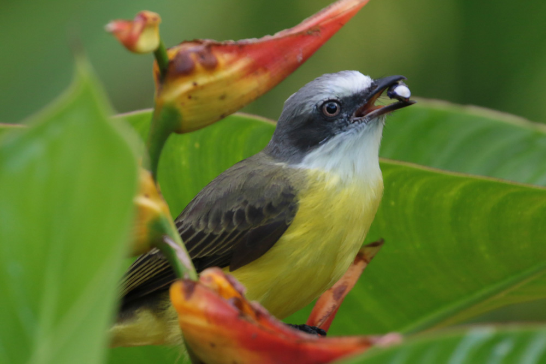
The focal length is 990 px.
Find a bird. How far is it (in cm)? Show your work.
Location: (278, 208)
Opposite edges: (112, 345), (407, 88)
Size in the image = sqrt((407 - 112)^2 + (345 - 88)^2) = 391 px
Real size: about 9.8 cm
Depth = focal length * real size / size in the image = 990 * 9.8 / 391 = 24.8 cm
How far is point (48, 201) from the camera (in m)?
0.14
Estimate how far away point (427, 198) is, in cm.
24.6
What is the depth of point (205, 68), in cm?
16.9
